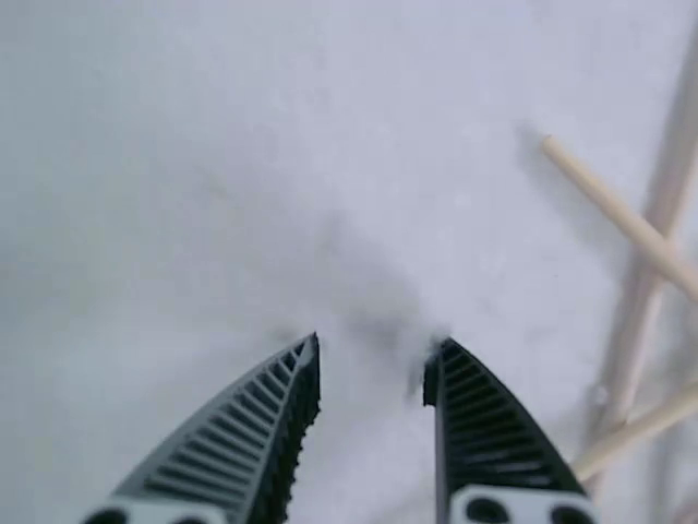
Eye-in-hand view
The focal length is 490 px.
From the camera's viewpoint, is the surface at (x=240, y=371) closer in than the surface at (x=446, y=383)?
Nope.

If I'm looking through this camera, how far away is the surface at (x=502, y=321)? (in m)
Around 0.131 meters.

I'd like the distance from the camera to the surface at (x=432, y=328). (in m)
Around 0.132 meters.

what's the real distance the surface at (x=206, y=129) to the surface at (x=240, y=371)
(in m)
Around 0.064 meters.

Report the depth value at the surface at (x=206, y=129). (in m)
Around 0.119 meters.

